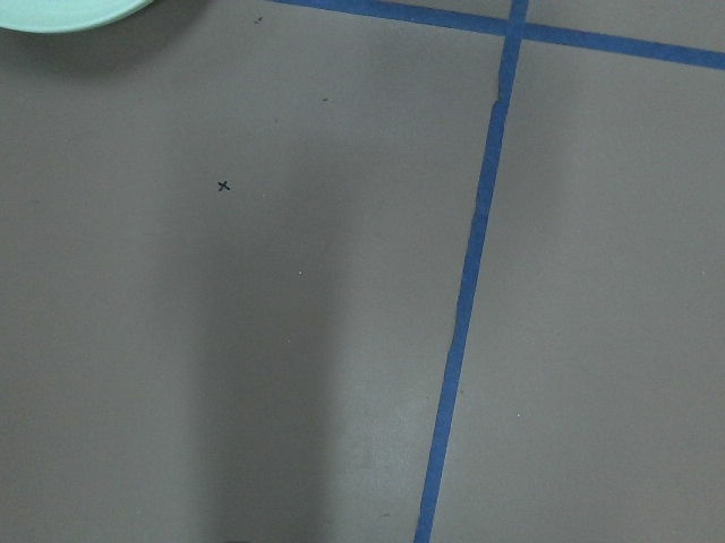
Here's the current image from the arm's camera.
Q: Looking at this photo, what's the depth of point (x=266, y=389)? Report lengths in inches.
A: About 13.6 inches.
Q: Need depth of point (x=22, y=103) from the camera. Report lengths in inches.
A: Estimated at 13.4 inches.
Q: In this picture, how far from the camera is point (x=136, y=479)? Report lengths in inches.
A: Roughly 13.9 inches.
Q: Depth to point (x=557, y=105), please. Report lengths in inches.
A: I'd estimate 12.8 inches.
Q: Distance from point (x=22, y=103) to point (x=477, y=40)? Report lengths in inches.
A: Roughly 11.6 inches.
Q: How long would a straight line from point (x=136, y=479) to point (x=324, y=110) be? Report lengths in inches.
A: Somewhere around 10.9 inches.
